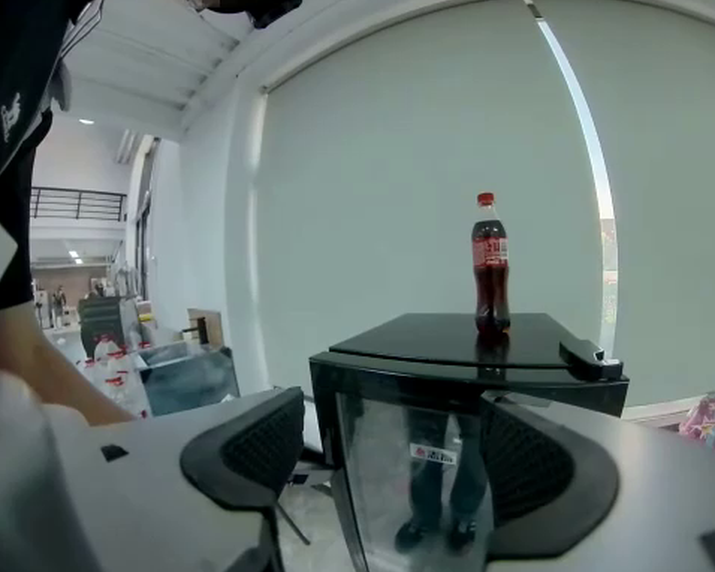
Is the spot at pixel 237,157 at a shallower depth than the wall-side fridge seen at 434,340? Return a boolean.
false

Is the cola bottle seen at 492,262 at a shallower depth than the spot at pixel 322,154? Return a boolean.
true

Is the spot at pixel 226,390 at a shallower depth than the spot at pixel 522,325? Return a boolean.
false

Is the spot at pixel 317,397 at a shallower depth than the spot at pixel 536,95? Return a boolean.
true

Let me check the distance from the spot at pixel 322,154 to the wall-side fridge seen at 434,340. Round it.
103 centimeters

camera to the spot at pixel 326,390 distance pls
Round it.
29 centimeters

